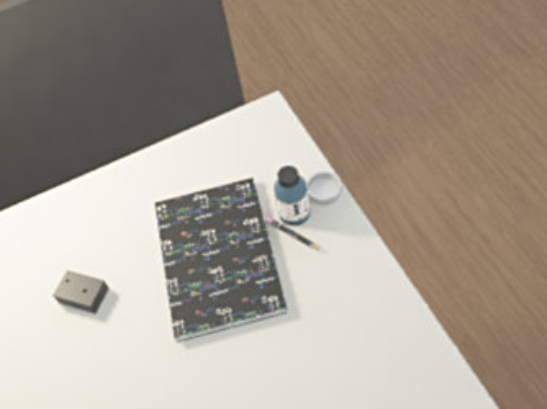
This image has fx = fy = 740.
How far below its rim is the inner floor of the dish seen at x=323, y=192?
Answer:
about 1.4 cm
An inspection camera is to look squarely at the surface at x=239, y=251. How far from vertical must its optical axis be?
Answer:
about 0°
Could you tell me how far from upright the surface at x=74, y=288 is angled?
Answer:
about 89°
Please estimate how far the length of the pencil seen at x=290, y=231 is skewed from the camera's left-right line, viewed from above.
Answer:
about 37°
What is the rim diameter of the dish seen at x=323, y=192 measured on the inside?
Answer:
about 4.6 cm
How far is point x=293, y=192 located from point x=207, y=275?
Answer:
about 16.6 cm
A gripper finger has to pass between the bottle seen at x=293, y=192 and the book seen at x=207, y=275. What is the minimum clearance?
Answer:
about 2.2 cm
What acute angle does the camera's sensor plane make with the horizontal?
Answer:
about 35°
